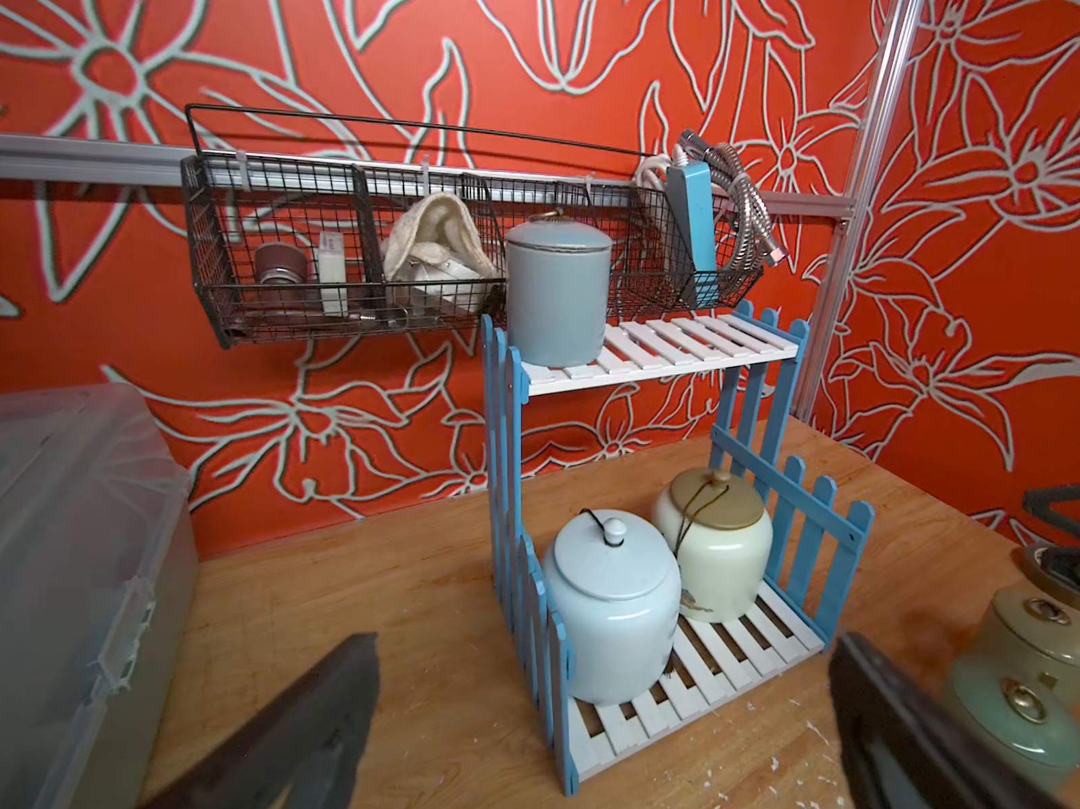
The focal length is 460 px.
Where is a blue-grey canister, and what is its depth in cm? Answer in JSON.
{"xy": [557, 253], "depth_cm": 30.6}
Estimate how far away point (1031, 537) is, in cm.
69.6
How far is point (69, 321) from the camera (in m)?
0.407
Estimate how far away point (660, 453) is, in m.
0.778
